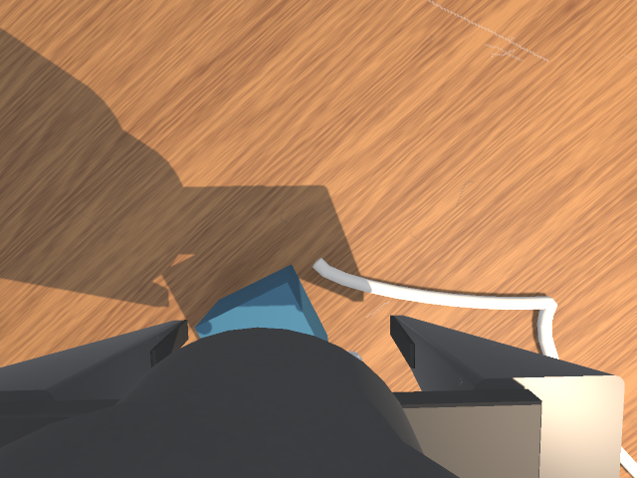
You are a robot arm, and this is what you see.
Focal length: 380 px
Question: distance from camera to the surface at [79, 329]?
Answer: 18.0 centimeters

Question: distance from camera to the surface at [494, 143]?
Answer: 17.6 centimeters

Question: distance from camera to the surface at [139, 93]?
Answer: 16.9 centimeters

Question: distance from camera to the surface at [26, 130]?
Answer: 17.0 centimeters

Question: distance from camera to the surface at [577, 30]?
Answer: 17.2 centimeters

